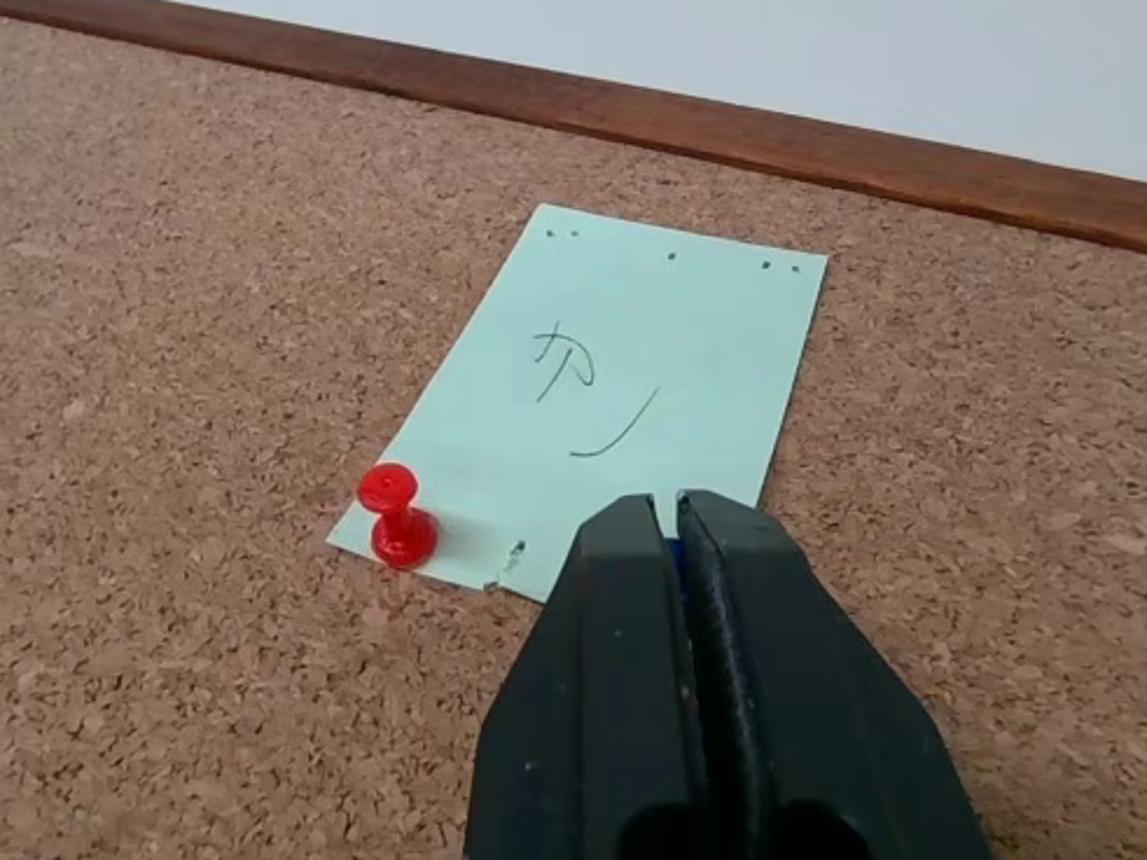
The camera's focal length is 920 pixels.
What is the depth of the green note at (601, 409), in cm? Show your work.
True size ≈ 5.1 cm
Edge pixels: (442, 364), (772, 458)
Apparent size = sqrt((772 - 442)^2 + (458 - 364)^2) = 343 px
Distance from the camera = focal length * true size / apparent size = 920 * 5.1 / 343 = 13.7 cm
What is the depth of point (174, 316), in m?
0.148
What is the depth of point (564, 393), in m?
0.134
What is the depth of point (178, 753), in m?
0.100
